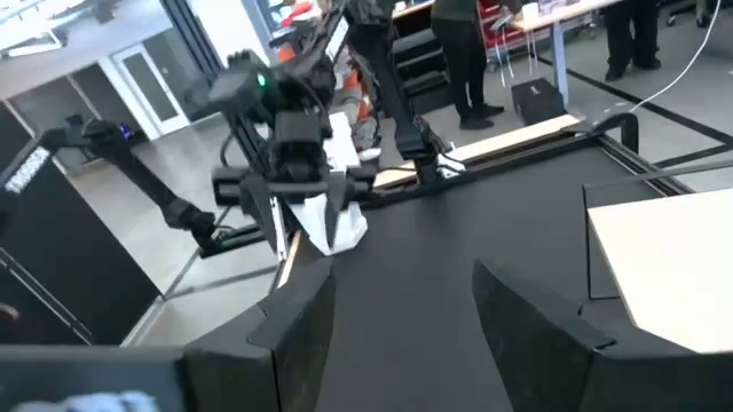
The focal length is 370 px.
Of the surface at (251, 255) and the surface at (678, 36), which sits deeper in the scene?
surface at (678, 36)
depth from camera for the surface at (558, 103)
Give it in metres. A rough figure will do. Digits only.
2.6
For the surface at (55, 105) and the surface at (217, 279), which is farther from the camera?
surface at (55, 105)
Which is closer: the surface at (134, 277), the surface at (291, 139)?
surface at (291, 139)
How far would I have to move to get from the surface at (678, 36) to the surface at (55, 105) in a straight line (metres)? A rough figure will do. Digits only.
6.5
